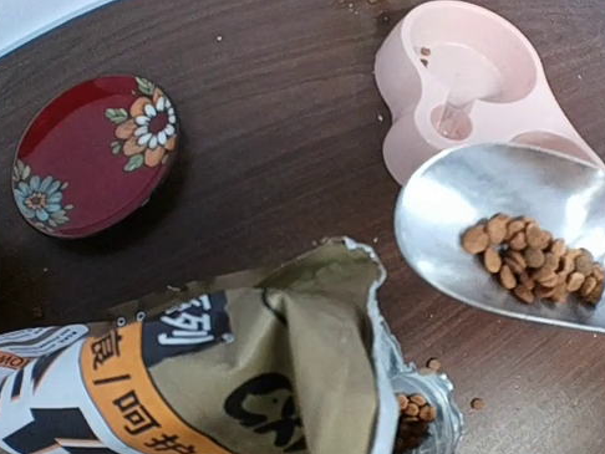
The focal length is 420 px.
Input: The spot at pixel (x=184, y=10) is how far from the pink feeder at (x=471, y=88)? (Use N/A if it's out of view.)
Output: about 0.307 metres
Input: In three-dimensional space, how far apart are the spot at pixel (x=116, y=96) and the spot at pixel (x=237, y=36)?
Output: about 0.131 metres
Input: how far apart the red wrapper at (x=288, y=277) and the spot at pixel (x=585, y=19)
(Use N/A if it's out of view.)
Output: N/A
Input: Range to the spot at pixel (x=361, y=72)?
Output: about 0.373 metres
